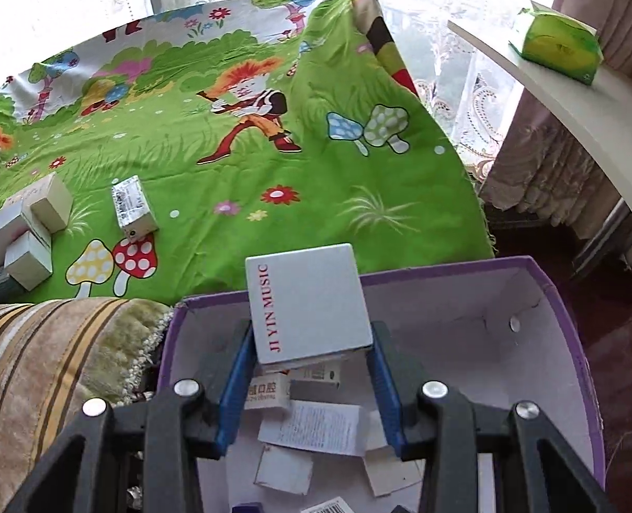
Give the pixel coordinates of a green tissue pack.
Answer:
[557, 42]

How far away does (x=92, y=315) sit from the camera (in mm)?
187

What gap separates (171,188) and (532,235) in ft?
3.784

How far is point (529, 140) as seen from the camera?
2.341 ft

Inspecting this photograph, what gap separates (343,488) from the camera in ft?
0.774

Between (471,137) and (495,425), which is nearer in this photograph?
(495,425)

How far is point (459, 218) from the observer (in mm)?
267

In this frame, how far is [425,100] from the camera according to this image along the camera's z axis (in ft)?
2.293

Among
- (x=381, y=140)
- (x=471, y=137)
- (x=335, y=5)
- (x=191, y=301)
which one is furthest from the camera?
(x=471, y=137)

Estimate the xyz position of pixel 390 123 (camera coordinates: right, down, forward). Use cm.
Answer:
(7.9, -14.0, 31.6)

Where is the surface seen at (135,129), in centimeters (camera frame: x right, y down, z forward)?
(-27.4, -19.0, 40.6)

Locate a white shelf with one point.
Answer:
(621,147)

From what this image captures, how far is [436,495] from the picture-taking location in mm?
45

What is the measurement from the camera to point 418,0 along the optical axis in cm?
49.8

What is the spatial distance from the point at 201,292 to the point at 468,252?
0.225m

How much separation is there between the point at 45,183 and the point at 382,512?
490mm

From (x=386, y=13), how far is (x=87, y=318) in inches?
28.64

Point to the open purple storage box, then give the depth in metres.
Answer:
(564, 314), 0.205 metres

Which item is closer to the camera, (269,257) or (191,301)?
(269,257)

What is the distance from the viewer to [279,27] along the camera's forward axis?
490mm
